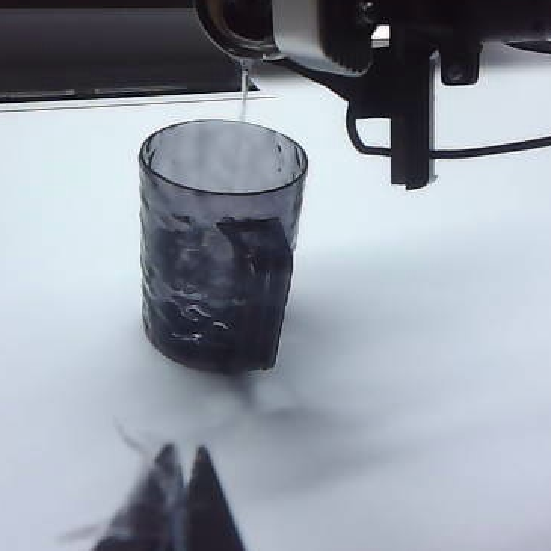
The dark dimpled cup: how wide?
69mm
camera to the dark dimpled cup distance pls
354mm
Give an estimate of the overall length of the dark dimpled cup.
121mm
